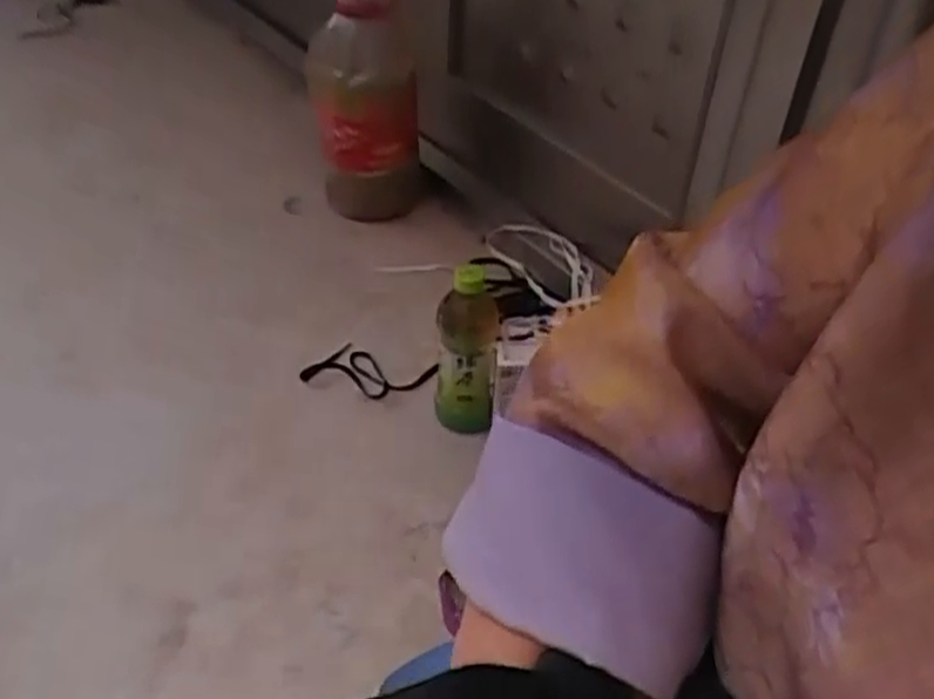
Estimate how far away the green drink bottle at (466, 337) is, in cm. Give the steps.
Endpoints: (469, 262), (465, 434)
True span ≈ 21.5 cm
Span in pixels = √((469 − 465)² + (434 − 262)²) = 172 px
Focal length ≈ 880 px
Distance from the camera = focal length × true span / span in pixels = 880 × 21.5 / 172 = 110.0 cm
